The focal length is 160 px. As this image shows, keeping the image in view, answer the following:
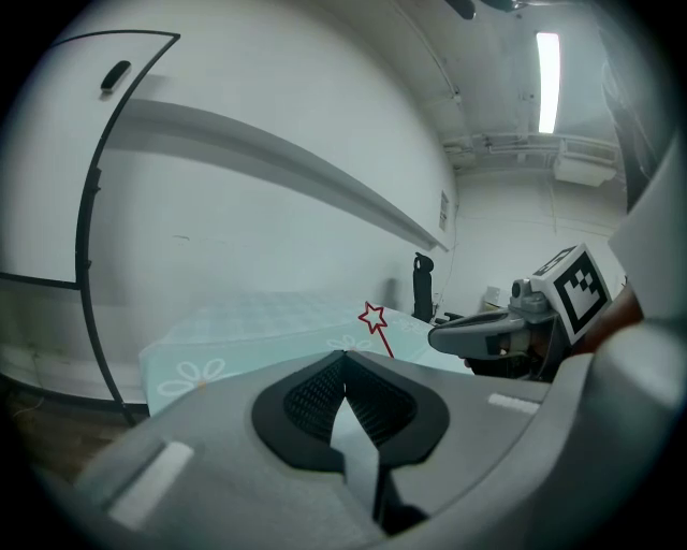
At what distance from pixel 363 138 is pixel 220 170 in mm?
866

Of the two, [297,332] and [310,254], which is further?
[310,254]

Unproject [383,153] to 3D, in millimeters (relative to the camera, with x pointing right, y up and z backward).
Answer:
(301, 898, -1026)

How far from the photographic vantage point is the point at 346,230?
110.9 cm

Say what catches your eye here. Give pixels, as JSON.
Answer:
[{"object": "star", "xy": [371, 316]}]

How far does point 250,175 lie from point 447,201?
2677 mm

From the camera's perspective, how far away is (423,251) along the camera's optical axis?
206.2 centimetres

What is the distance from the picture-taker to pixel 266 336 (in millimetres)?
416

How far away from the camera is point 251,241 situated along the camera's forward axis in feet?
2.357

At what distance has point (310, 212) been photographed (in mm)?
903

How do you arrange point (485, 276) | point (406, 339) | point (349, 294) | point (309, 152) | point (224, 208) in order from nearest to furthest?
point (406, 339) → point (224, 208) → point (309, 152) → point (349, 294) → point (485, 276)

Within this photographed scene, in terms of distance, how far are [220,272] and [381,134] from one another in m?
1.387

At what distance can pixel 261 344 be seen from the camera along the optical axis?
0.374 meters

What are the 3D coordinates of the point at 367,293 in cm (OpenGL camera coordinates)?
(21.1, -17.6, -138.5)

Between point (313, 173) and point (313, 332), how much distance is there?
86.7cm

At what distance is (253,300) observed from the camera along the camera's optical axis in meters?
0.657

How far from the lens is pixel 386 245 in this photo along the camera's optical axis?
1.468 metres

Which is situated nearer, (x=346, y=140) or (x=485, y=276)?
(x=346, y=140)
